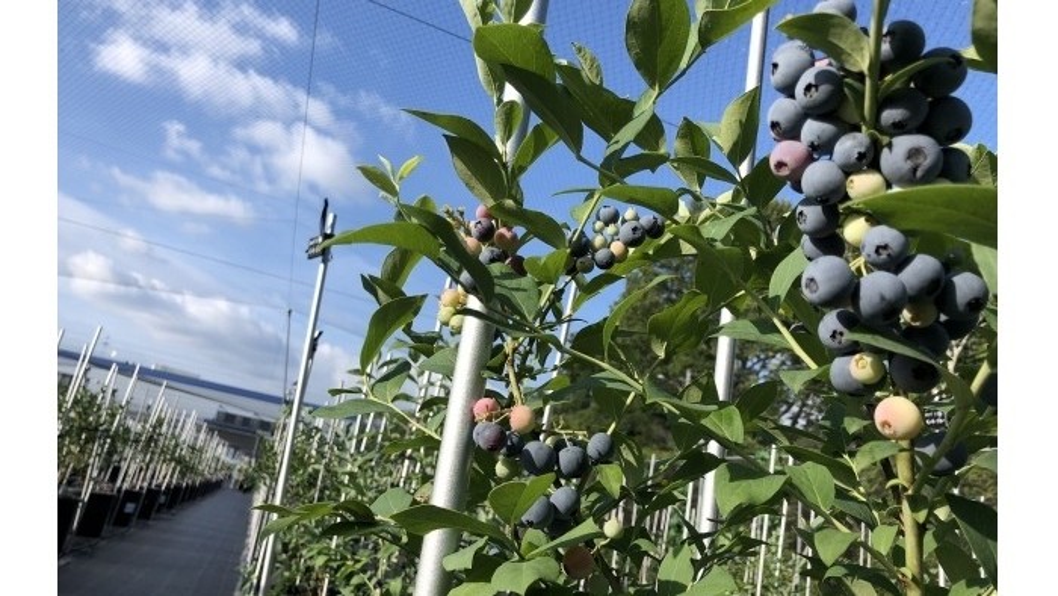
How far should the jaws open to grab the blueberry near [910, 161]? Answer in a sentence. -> The real width of the blueberry near [910, 161] is roughly 0.7 in.
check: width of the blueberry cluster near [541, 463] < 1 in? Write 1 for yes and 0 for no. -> 0
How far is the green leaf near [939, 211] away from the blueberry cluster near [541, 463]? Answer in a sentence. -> The estimated distance from the blueberry cluster near [541, 463] to the green leaf near [939, 211] is 8.7 in.
